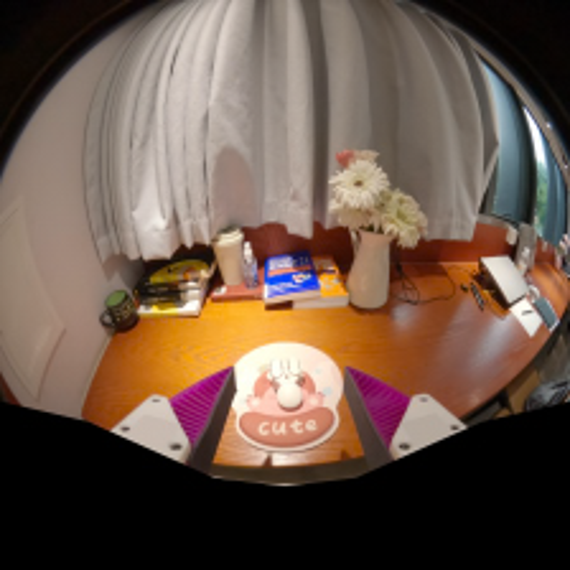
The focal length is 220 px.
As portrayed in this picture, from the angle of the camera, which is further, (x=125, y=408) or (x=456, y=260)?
(x=456, y=260)

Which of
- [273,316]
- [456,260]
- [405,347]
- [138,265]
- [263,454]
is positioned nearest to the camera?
[263,454]

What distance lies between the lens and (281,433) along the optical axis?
0.995 ft

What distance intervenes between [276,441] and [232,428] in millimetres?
86

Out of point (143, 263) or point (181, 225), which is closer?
point (181, 225)

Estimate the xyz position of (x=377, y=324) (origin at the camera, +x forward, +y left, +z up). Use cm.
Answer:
(52.4, -23.3, -10.1)

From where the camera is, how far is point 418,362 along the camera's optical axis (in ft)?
1.357

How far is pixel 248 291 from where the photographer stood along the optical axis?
620mm

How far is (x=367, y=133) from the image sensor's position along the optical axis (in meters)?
0.434

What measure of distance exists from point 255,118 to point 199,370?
618 mm

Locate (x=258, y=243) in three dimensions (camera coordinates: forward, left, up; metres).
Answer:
(0.700, 0.087, 0.132)

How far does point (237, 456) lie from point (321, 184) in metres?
0.622

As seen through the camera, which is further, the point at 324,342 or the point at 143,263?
the point at 143,263

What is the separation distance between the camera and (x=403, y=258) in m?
0.749

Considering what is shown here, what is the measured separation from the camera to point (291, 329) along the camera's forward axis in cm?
52.9

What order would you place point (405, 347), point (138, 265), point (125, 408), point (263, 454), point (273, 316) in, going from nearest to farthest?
point (263, 454) → point (125, 408) → point (405, 347) → point (273, 316) → point (138, 265)

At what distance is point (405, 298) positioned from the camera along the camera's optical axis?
23.42 inches

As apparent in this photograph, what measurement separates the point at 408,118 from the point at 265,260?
0.663m

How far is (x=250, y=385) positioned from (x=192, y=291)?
0.316m

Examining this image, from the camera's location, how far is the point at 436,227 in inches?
20.78

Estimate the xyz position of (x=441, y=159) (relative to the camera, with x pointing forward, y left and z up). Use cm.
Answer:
(41.6, -42.7, 34.3)

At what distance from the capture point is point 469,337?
1.447ft

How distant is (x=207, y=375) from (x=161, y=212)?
0.371 m
